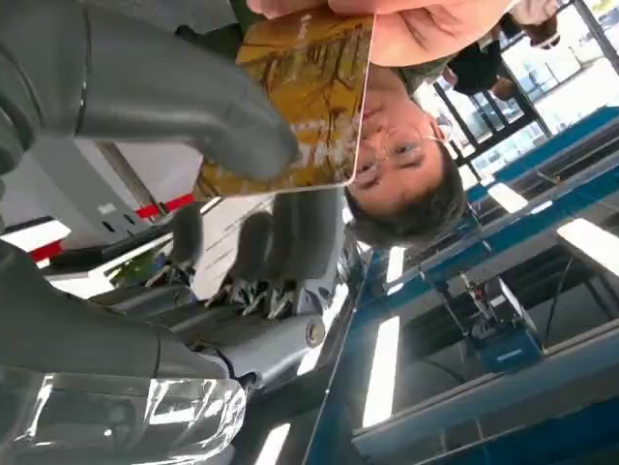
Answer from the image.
Which is at a greater distance from the camera, the spot at (576, 99) or the spot at (534, 370)?
=> The spot at (576, 99)
depth check: the spot at (452, 423) vs the spot at (381, 361), which is farther
=> The spot at (381, 361)
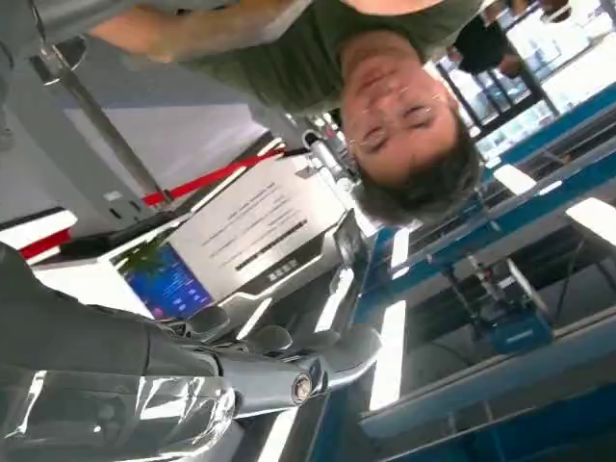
Which is at a greater distance from the camera, the spot at (538, 425) or the spot at (398, 342)?
=> The spot at (398, 342)
depth check: the spot at (255, 241) vs the spot at (601, 423), which is farther
=> The spot at (255, 241)
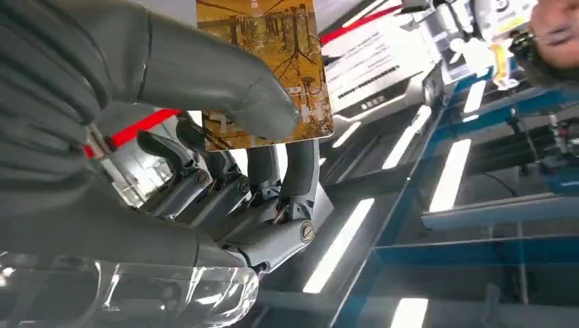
Which is at a greater distance from the camera, the spot at (438, 267) or the spot at (423, 173)?
=> The spot at (423, 173)
depth check: the spot at (473, 33) vs the spot at (483, 234), which is farther
=> The spot at (483, 234)
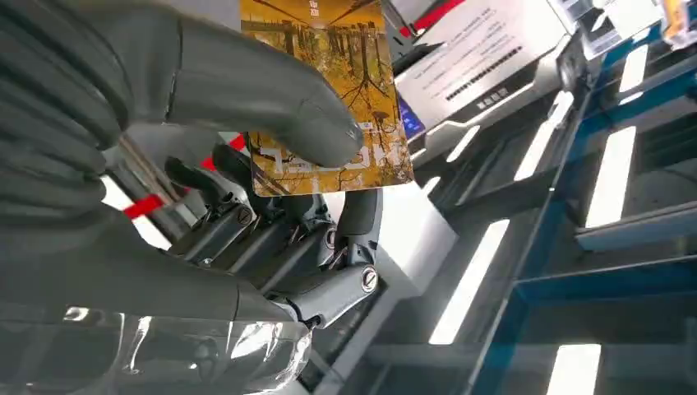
Which is at a greater distance from the camera, the spot at (519, 326) or the spot at (476, 88)?
=> The spot at (476, 88)
depth check: the spot at (655, 89) vs the spot at (579, 47), which is farther
=> The spot at (579, 47)
